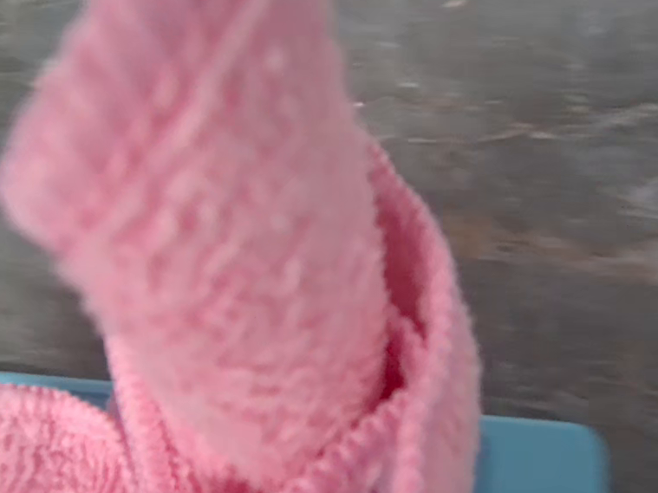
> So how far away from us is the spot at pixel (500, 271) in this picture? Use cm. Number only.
14.6
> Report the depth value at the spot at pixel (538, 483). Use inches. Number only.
4.9
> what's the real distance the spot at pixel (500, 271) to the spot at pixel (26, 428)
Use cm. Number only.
11.4
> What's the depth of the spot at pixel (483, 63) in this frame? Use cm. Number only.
17.0
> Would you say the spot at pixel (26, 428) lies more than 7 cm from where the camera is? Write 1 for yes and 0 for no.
1
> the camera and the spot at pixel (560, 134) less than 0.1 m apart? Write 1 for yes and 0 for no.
0
